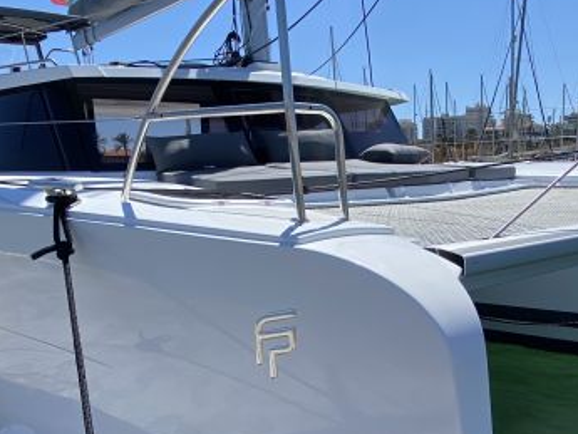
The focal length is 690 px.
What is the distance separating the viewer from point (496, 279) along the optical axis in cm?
214

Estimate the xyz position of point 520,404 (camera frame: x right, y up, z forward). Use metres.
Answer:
(1.63, -1.32, 4.57)

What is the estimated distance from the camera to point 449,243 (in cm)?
205

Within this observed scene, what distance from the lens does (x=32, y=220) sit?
2.49 m

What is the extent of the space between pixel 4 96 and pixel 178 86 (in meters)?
1.08

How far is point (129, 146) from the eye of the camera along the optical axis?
13.1 feet

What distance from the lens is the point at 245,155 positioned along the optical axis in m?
4.01

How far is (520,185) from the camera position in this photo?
4.43 meters

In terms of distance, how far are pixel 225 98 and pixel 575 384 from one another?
3211 mm

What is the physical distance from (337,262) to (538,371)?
433cm

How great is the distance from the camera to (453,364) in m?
1.31

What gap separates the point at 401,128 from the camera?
217 inches

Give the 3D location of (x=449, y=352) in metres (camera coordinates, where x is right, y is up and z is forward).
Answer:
(0.32, -0.27, 1.31)

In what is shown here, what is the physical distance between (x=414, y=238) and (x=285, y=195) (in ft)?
2.74

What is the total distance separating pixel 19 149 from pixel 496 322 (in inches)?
158

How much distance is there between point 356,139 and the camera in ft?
16.5

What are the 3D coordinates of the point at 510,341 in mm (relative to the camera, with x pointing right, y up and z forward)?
(1982, -1114, 5903)
